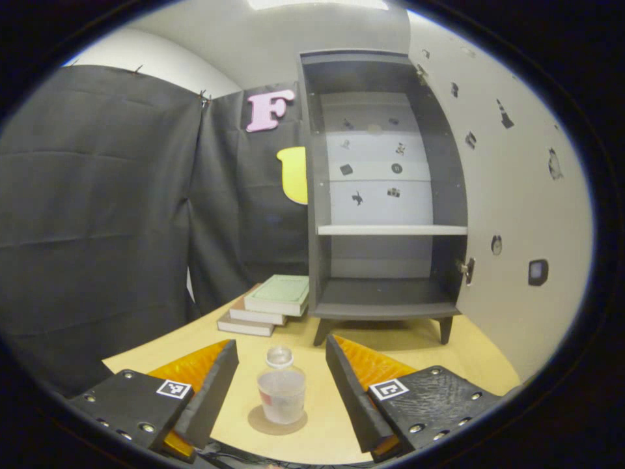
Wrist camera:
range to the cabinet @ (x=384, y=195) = 678 mm
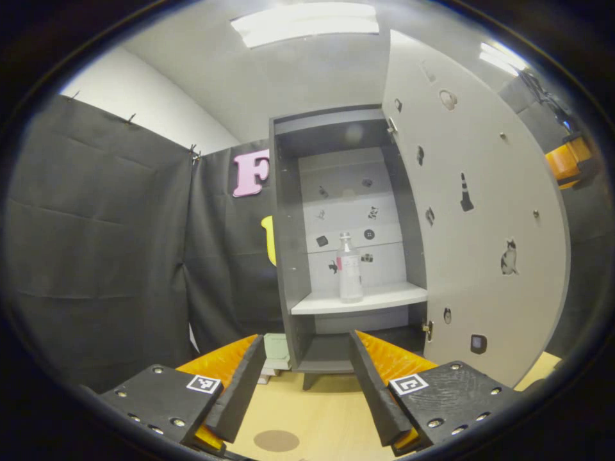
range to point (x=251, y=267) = 1024 mm
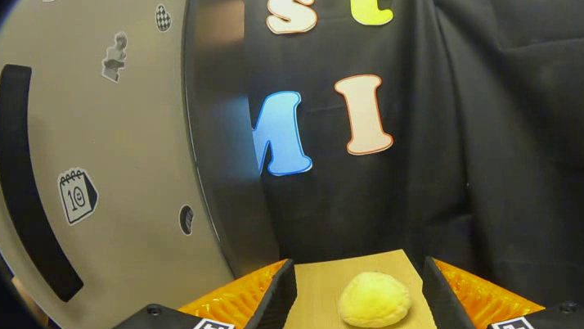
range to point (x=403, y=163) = 884 mm
